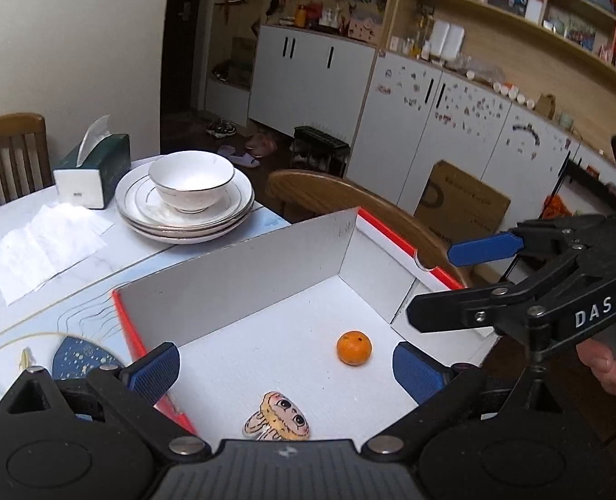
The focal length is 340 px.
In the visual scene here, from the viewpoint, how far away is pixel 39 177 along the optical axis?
0.860 meters

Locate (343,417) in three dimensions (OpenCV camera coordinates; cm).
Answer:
(3.5, 15.6, 28.8)

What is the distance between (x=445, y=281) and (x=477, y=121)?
157.2cm

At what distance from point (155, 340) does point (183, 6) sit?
10.167 ft

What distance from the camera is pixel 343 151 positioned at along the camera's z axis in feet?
6.820

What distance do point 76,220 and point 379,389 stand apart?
0.469 m

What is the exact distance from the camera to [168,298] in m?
0.267

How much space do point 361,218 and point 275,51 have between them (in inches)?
88.90

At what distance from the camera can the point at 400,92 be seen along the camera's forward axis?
172.4 cm

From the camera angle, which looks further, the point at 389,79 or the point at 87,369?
the point at 389,79

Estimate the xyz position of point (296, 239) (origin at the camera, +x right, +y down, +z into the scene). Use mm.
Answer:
(-12, -11, 345)

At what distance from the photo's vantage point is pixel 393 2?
5.029 feet

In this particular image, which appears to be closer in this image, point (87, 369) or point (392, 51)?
point (87, 369)

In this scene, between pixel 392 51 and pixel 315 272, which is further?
pixel 392 51

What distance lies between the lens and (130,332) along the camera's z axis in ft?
0.666

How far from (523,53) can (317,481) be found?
6.951 ft

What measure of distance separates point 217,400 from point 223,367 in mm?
38

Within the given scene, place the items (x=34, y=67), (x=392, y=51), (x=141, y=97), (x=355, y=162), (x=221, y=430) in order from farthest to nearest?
(x=355, y=162)
(x=392, y=51)
(x=141, y=97)
(x=34, y=67)
(x=221, y=430)

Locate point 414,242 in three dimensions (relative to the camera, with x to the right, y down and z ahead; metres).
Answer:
(0.173, -0.014, 0.532)

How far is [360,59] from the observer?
1791 mm

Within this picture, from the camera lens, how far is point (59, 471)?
39mm

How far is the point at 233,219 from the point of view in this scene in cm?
43.3

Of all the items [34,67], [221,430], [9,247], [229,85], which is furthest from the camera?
[229,85]
